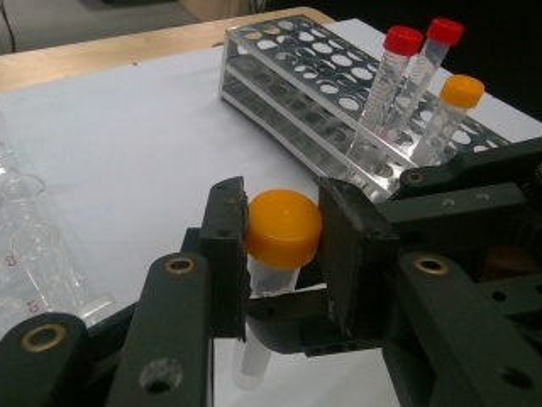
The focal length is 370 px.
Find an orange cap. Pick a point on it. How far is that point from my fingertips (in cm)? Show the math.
Where the fingertips would meet: pixel (274, 228), depth ≈ 11.4 cm
Orange cap: pixel (461, 92), depth ≈ 20.5 cm
Forward = object depth − fingertip depth = 20.5 − 11.4 = 9.1 cm
Right of the fingertips ≈ 11.3 cm
Down from the fingertips ≈ -7.0 cm
Straight-line distance = √(forward² + right² + down²) = √(9.1² + 11.3² + (-7.0)²) = 16.1 cm
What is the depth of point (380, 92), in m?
0.251
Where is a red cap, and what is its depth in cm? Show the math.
Pixel: (403, 38)
Edge pixels: (386, 35), (418, 46)
Apparent size = √((418 − 386)² + (46 − 35)²) = 34 px
True size ≈ 2.0 cm
Depth = focal length × true size ÷ apparent size = 370 × 2.0 ÷ 34 = 21.8 cm
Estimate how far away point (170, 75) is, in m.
0.396
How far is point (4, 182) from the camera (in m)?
0.180
